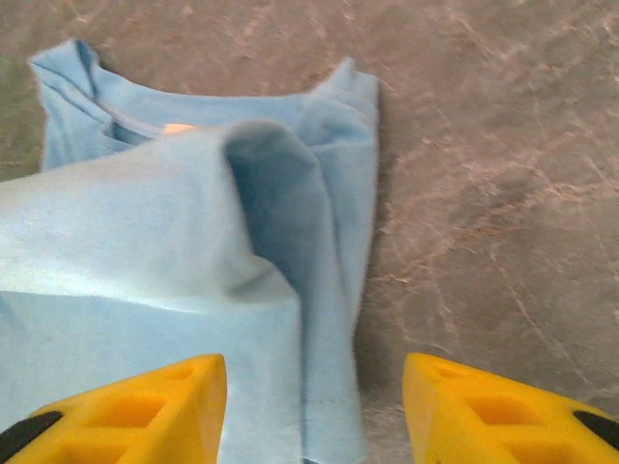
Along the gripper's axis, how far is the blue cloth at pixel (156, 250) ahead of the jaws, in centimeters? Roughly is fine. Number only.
4

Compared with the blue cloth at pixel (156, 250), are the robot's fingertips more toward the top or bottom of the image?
bottom

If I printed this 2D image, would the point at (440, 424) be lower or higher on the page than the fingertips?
lower

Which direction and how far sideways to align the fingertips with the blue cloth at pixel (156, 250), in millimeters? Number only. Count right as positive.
-53

